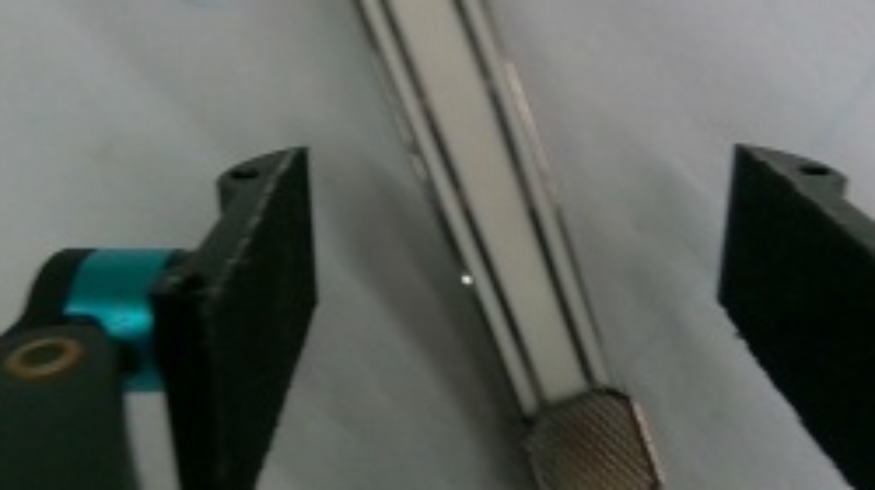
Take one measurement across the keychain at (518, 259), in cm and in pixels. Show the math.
Physical size ≈ 1.5 cm
Endpoints: (463, 280), (565, 242)
Size in pixels = sqrt((565 - 463)^2 + (280 - 242)^2) = 109 px
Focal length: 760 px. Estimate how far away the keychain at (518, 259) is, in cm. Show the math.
Depth = focal length * physical size / size in pixels = 760 * 1.5 / 109 = 10.5 cm
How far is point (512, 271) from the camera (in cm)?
10.3
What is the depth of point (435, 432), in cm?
11.2
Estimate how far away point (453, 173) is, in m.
0.102
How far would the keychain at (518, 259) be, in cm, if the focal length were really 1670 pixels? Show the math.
Depth = focal length * physical size / size in pixels = 1670 * 1.5 / 109 = 23.0 cm
